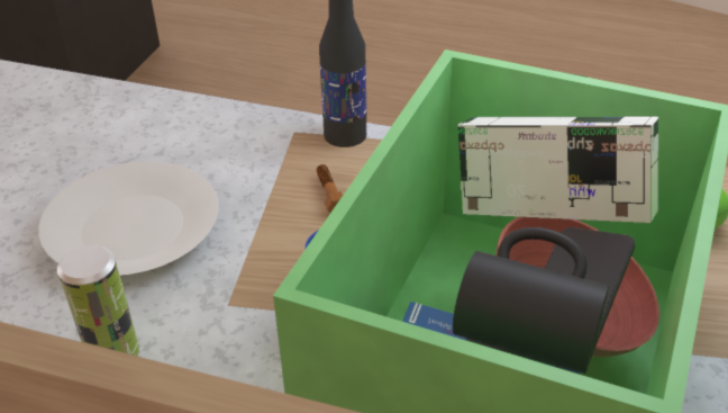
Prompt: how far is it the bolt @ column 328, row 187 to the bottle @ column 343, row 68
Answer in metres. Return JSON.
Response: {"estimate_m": 0.153}

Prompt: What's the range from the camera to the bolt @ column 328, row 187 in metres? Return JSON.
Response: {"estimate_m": 1.080}

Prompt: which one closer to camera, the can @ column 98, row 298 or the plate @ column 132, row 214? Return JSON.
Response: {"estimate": "can"}

